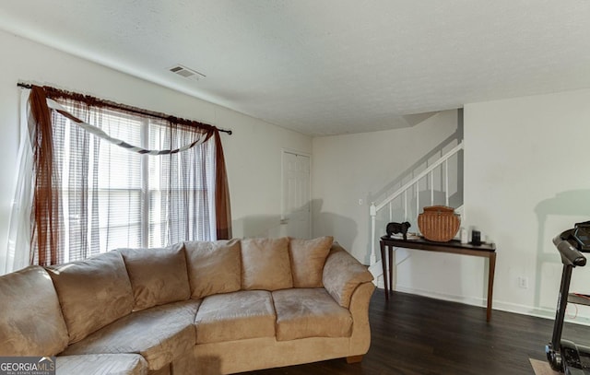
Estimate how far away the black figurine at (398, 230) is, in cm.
330.1
